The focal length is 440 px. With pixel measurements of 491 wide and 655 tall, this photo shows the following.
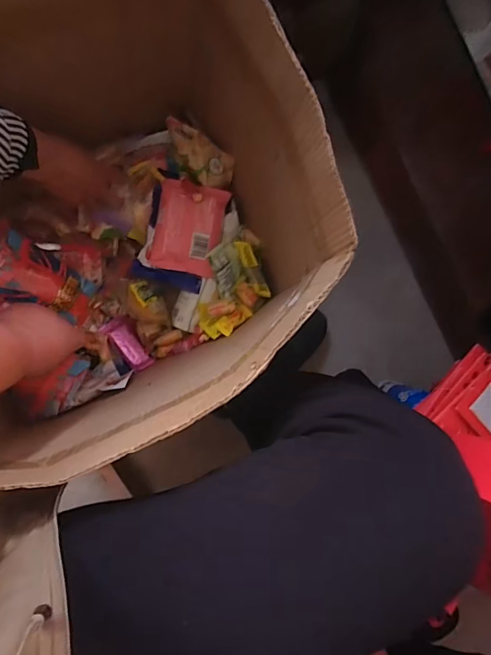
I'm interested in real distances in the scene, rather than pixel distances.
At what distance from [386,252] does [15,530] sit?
738 millimetres

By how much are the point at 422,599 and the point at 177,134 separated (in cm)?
63.8

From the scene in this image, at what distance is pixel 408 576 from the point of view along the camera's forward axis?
30.1 centimetres

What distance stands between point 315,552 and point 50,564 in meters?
0.178

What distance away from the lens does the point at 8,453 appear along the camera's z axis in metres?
0.507

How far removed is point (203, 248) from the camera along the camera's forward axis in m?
0.677

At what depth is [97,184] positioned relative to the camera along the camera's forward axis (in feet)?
1.989

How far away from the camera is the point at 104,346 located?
0.715m

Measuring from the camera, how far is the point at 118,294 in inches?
27.75

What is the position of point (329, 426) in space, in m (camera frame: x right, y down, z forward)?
(0.066, 0.077, 0.347)

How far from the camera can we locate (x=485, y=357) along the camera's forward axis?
603 mm

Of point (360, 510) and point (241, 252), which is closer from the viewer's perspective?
point (360, 510)

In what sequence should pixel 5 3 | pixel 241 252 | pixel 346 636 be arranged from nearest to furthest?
1. pixel 346 636
2. pixel 5 3
3. pixel 241 252

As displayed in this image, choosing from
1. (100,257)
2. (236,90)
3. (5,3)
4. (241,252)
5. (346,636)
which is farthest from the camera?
(100,257)

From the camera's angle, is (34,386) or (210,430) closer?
(34,386)

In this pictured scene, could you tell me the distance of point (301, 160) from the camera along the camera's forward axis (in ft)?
1.422

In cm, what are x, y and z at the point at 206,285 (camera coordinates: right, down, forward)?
(-6.2, -6.7, 71.2)

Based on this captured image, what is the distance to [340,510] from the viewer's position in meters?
0.320

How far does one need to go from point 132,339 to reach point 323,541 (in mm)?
498

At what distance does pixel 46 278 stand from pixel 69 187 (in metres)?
0.181

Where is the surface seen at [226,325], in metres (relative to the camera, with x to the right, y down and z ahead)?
(-0.030, -0.004, 0.689)

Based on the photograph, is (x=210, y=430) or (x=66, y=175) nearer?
(x=66, y=175)

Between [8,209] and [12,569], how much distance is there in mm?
581
